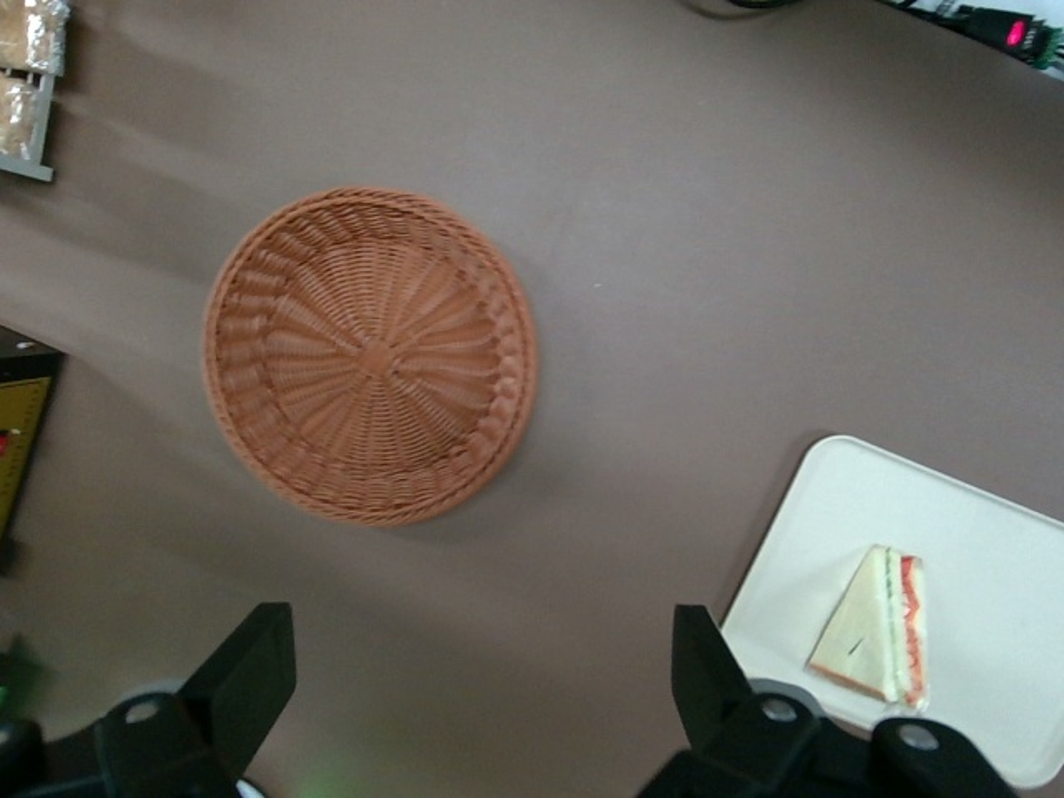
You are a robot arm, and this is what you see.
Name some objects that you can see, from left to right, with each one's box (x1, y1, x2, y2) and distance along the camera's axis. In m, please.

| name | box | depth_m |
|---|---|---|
| yellow black box | [0, 328, 63, 540] | 0.577 |
| brown wicker basket | [204, 188, 537, 525] | 0.596 |
| white tray | [723, 436, 1064, 788] | 0.623 |

